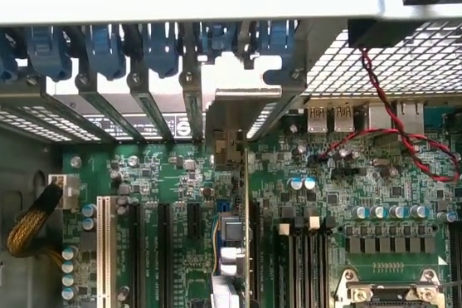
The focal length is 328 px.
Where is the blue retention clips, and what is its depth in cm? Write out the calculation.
Pixel: (104, 47)
Edges: (88, 55), (122, 47)
Size in pixels = sqrt((122 - 88)^2 + (55 - 47)^2) = 35 px
Actual size: about 1.2 cm
Depth = focal length * actual size / size in pixels = 328 * 1.2 / 35 = 11.2 cm
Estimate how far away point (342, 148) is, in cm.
22.2
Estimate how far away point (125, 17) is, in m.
0.085
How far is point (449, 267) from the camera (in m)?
0.228
